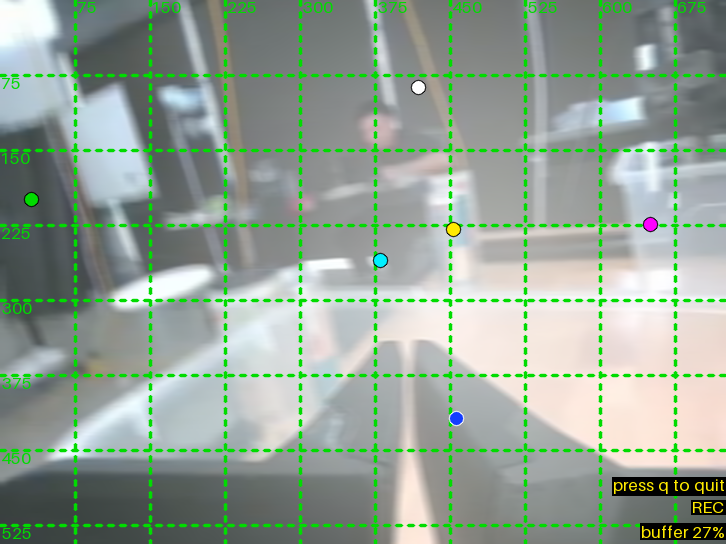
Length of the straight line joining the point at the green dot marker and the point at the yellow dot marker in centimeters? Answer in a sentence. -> The straight-line distance between the point at the green dot marker and the point at the yellow dot marker is 450.0 centimeters.
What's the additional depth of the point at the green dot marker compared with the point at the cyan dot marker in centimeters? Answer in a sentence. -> Depth-wise, the point at the green dot marker exceeds the point at the cyan dot marker by 111.3 centimeters.
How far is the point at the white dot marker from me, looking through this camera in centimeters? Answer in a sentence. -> The point at the white dot marker appears at a camera distance of 290.4 centimeters.
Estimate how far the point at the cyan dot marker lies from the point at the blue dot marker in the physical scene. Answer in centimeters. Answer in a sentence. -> In the real scene, the point at the blue dot marker and the point at the cyan dot marker are separated by 290.7 centimeters, point to point.
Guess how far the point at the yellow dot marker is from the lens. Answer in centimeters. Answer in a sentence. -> Seen from the camera, the point at the yellow dot marker lies at a depth of 66.8 centimeters.
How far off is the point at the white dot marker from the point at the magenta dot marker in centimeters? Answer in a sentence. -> The distance from the point at the magenta dot marker to the point at the white dot marker is 260.4 centimeters.
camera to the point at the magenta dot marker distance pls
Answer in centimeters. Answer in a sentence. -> The range from the camera to the point at the magenta dot marker is 50.3 centimeters.
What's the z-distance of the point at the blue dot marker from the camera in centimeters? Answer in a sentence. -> The point at the blue dot marker is at a depth of 7.1 centimeters.
